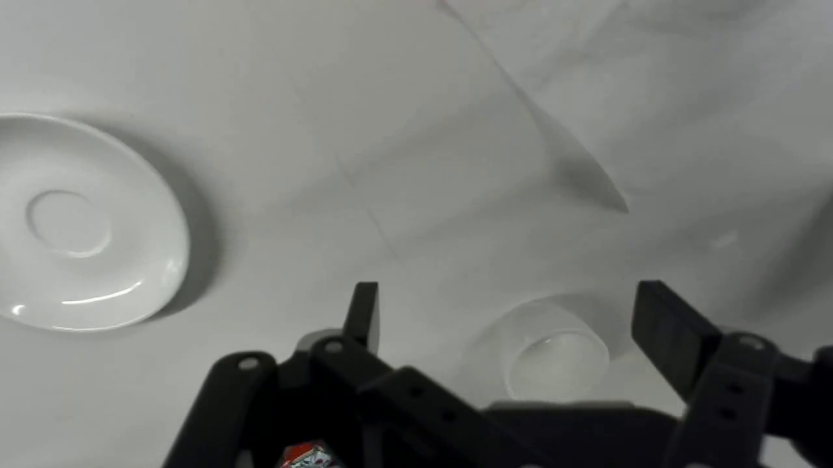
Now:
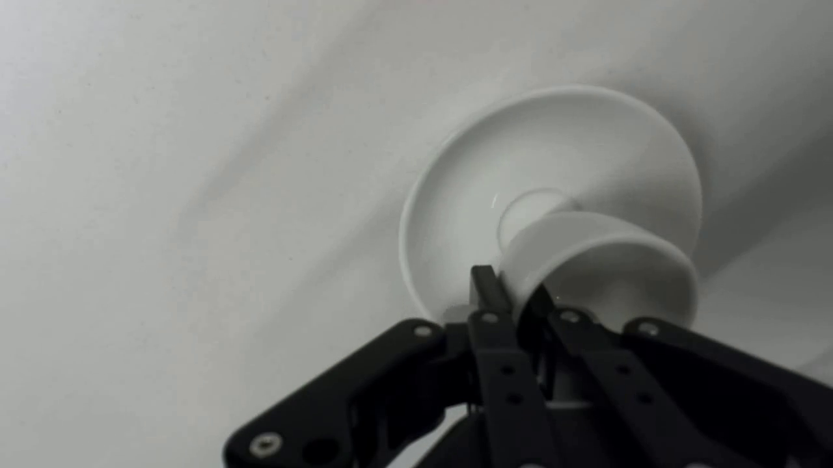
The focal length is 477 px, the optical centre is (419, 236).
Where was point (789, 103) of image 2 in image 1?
[282, 176]
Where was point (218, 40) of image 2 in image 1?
out of view
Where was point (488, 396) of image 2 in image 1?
on the gripper
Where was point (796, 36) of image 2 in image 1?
[278, 129]
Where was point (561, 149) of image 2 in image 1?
[80, 163]
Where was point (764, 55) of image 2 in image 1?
[255, 137]
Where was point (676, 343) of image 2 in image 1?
on the gripper
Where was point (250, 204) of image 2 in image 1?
out of view
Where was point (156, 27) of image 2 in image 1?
out of view
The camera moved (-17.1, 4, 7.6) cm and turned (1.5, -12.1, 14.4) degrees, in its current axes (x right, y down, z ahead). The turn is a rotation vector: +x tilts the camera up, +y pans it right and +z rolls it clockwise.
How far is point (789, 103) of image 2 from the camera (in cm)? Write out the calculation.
Match in image 1: (282, 176)
Lens distortion: small
Corrected for the turn = (282, 176) rotated by (-1.5, 12.1, -14.4) degrees = (377, 213)
Disparity in x = 377 - 789 = -412 px
Pixels from centre = 377 - 419 = -42 px
Depth = (focal length × move right - pixels from centre × move ahead) / disparity = (477 × (-17.1) - (-42) × 7.6) / (-412) = (-8156.7 - (-319.2)) / (-412) = -7837.5 / (-412) = 19.0 cm
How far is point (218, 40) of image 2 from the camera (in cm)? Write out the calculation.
Match in image 1: out of view, so can't triangulate
Depth ≈ 16.7 cm
